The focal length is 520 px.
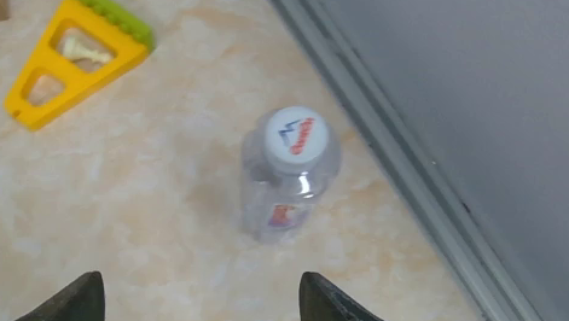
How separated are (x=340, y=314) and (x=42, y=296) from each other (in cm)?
36.0

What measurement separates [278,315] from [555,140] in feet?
0.754

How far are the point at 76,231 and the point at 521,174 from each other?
0.349 m

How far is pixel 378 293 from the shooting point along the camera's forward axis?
42.7 centimetres

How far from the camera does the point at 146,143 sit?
1.481ft

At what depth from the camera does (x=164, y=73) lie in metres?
0.478

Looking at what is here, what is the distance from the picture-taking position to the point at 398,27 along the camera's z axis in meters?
0.460

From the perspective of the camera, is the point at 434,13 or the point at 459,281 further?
the point at 459,281

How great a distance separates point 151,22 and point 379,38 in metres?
0.211

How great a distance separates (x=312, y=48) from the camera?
20.23 inches

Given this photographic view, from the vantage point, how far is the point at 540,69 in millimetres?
354

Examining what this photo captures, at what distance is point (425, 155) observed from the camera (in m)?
0.488

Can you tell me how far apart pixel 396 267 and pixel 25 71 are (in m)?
0.362

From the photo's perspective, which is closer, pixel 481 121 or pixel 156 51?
pixel 481 121

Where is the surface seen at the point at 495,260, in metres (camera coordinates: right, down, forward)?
(0.176, 0.085, 0.458)

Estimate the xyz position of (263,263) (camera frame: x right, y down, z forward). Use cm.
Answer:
(-1.7, 8.5, 42.5)

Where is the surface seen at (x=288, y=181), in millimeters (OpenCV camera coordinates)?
(1, 12, 278)

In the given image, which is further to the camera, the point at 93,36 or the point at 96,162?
the point at 93,36

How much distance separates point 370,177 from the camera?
464 millimetres

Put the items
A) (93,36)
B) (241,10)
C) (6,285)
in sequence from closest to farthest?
(6,285) < (93,36) < (241,10)

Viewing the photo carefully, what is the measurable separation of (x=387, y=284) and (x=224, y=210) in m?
0.146

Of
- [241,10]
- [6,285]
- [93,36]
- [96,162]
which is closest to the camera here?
[6,285]

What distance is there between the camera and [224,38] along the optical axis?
49.9 centimetres
